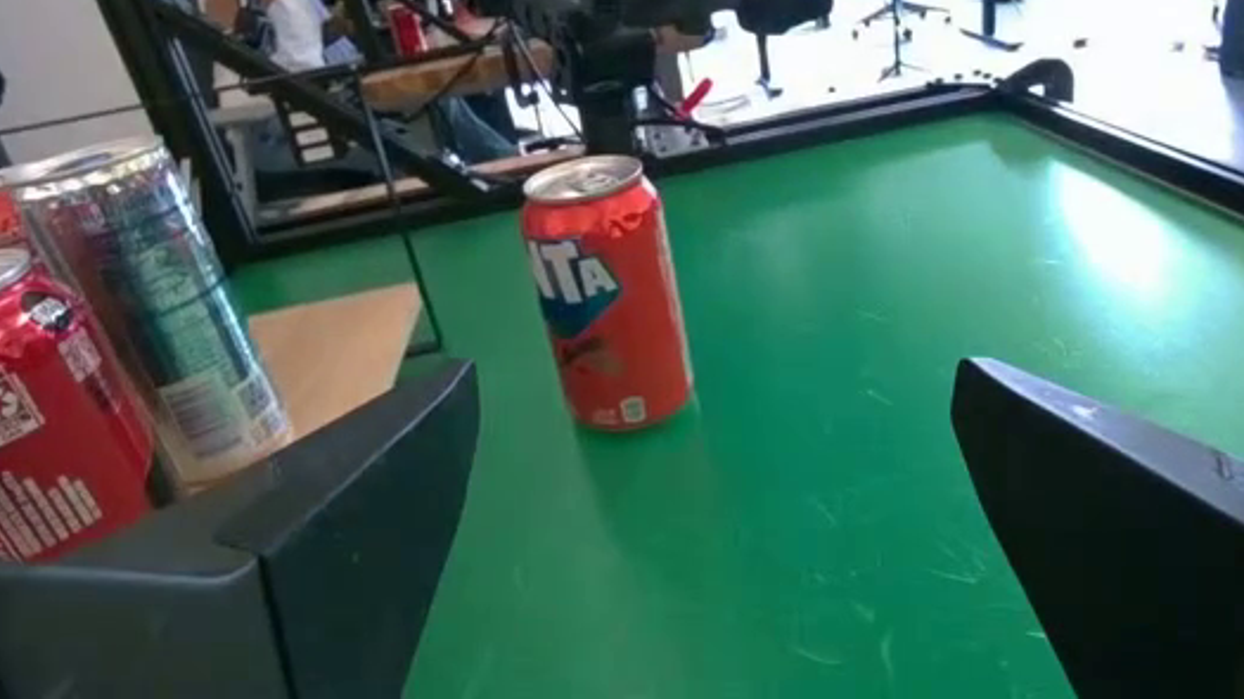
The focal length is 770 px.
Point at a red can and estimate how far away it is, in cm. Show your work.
Location: (595, 216)
Edges: (578, 158), (639, 424)
Size in pixels = √((639 - 578)² + (424 - 158)²) = 273 px
Physical size ≈ 12.8 cm
Distance from the camera = focal length × physical size / size in pixels = 770 × 12.8 / 273 = 36.1 cm
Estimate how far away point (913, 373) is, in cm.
36.9
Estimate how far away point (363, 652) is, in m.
0.067
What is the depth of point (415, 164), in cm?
70.0
